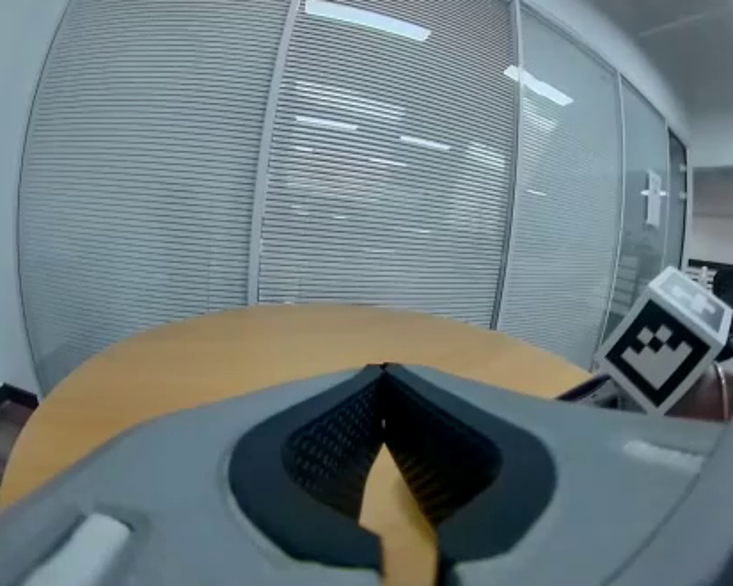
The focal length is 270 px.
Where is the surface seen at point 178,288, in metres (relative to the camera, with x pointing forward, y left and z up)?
(0.883, 0.677, -0.008)

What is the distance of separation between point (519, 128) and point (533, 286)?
82.2cm

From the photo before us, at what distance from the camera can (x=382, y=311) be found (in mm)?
908

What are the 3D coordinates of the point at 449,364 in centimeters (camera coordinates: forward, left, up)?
(57.9, -18.0, -16.3)

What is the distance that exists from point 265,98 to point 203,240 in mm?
543

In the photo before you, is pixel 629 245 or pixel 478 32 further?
pixel 629 245

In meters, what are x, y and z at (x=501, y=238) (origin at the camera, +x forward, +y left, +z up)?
(1.142, -0.633, 0.238)

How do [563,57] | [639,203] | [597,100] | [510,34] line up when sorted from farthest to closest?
[639,203], [597,100], [563,57], [510,34]

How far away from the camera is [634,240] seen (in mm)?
1477

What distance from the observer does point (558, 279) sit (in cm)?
131.6

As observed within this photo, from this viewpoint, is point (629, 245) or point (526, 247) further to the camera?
point (629, 245)

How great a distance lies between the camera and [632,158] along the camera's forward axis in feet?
4.183

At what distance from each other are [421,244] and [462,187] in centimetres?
30.8

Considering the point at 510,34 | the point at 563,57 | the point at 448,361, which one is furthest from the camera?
the point at 563,57

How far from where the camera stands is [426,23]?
2.501 feet

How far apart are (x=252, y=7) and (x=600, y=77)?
2.125m

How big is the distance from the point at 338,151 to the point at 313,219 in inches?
10.31

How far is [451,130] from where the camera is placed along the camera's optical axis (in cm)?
93.6

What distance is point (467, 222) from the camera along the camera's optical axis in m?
1.075

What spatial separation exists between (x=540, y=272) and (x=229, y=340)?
1416mm

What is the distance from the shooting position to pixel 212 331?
63.9 centimetres

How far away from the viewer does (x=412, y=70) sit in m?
0.823

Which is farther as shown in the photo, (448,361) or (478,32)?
(478,32)
